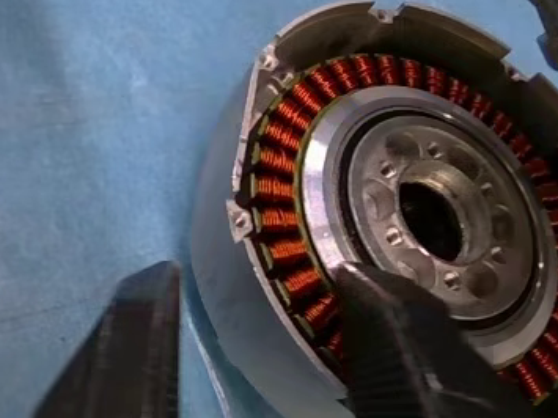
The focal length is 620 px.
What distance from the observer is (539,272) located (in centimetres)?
12.6

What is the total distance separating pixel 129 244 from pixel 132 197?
0.034 ft

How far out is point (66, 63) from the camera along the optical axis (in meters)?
0.131

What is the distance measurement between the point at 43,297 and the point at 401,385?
6.9 centimetres

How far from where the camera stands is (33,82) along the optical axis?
0.125 m

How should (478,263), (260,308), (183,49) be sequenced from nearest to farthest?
(260,308)
(478,263)
(183,49)

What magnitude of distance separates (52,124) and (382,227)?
2.70 inches

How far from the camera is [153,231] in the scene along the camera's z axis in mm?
126

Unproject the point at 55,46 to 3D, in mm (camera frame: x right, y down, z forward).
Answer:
(-49, -36, 131)

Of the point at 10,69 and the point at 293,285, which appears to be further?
the point at 10,69

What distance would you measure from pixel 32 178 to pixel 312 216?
0.181 ft

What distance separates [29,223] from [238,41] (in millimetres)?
74

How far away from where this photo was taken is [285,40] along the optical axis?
0.122 m

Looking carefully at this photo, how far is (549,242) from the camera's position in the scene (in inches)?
5.09

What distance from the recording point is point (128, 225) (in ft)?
0.406

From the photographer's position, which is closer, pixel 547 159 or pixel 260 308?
pixel 260 308

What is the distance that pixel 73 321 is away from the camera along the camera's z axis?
11.1cm

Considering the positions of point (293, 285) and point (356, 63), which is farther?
point (356, 63)

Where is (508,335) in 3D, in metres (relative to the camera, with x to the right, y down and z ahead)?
(0.041, 0.023, 0.118)

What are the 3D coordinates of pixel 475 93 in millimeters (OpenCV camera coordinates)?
(42, -25, 141)

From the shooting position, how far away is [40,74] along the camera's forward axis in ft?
0.415

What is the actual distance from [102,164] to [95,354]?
0.064 m

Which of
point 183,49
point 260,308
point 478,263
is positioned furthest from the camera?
point 183,49
